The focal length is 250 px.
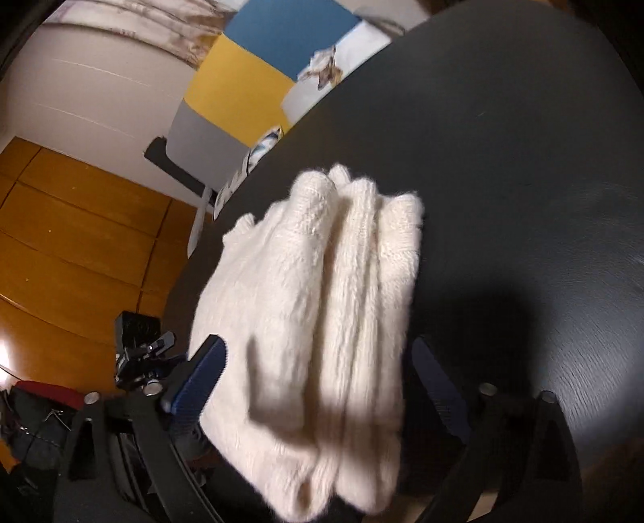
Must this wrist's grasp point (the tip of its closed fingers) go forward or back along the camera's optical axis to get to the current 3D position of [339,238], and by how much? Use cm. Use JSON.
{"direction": "forward", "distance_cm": 3.5}

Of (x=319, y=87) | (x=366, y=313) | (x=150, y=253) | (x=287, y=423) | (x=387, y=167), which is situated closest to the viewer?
(x=287, y=423)

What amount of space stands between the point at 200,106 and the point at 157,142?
49.7 centimetres

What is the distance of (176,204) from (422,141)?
1.922 meters

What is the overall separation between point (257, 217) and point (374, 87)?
0.973 ft

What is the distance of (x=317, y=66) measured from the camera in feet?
2.061

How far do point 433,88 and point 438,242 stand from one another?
0.186 m

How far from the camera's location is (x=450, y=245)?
0.150 meters

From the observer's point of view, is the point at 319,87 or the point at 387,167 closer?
the point at 387,167

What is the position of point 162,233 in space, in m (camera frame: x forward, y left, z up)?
(1.486, 1.105, 0.245)

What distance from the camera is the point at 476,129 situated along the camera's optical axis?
0.147m

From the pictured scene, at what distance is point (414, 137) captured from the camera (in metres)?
0.200

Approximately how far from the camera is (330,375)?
130 millimetres

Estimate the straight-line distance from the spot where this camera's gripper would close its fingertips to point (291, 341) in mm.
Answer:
17

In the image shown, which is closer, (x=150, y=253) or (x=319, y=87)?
(x=319, y=87)

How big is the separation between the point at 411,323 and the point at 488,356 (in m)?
0.060

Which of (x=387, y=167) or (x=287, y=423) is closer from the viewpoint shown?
(x=287, y=423)

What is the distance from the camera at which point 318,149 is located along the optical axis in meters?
0.338

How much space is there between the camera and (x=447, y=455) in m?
0.101

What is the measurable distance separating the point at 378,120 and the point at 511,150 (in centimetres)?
17.2

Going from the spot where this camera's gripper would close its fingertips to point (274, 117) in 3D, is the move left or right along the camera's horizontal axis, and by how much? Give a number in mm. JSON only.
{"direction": "left", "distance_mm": 188}

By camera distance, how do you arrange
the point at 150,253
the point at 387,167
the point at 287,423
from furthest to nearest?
1. the point at 150,253
2. the point at 387,167
3. the point at 287,423

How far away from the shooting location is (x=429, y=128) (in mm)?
187

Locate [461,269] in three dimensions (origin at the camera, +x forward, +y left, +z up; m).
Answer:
(0.139, -0.092, -0.001)

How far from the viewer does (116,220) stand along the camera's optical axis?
4.061 ft

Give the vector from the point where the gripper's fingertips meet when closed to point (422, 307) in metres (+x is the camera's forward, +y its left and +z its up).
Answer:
(0.024, -0.069, 0.010)

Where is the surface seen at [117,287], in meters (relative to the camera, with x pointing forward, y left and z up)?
(1.133, 1.218, -0.118)
